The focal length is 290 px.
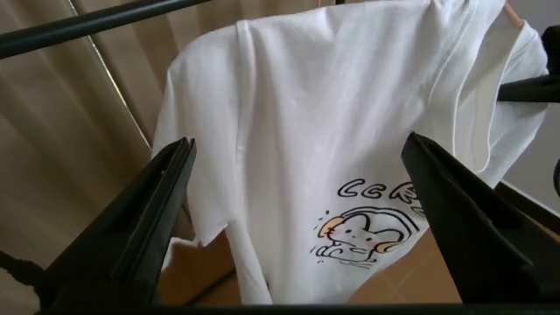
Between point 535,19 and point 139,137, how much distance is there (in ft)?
4.575

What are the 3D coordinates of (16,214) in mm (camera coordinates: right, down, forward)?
(-721, 158, 779)

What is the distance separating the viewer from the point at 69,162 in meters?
0.774

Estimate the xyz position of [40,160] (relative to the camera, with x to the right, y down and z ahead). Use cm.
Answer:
(-60.6, 0.7, 72.2)

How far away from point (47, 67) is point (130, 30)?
0.631 ft

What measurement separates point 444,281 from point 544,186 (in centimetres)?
65.6

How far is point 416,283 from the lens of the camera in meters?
1.232

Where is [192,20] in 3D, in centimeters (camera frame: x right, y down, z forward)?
(-21.6, -35.2, 72.3)

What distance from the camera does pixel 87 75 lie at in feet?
2.168

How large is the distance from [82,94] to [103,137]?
0.143 metres

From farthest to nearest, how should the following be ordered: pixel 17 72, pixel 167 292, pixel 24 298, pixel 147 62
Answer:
pixel 167 292, pixel 24 298, pixel 147 62, pixel 17 72

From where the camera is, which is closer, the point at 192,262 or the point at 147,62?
the point at 147,62

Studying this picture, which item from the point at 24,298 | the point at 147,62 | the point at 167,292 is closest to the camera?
the point at 147,62

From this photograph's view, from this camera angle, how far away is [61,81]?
2.096 feet

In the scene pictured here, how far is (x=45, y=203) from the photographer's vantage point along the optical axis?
2.657ft

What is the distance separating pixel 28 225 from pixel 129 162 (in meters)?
0.326

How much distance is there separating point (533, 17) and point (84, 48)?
4.602 feet

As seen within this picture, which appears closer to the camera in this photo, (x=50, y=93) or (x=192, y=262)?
(x=50, y=93)

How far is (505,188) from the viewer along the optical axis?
4.692 feet

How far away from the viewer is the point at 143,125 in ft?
2.727

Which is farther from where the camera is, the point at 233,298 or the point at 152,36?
the point at 233,298

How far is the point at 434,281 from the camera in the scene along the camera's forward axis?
123.3 cm

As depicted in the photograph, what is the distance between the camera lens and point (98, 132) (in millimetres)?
767
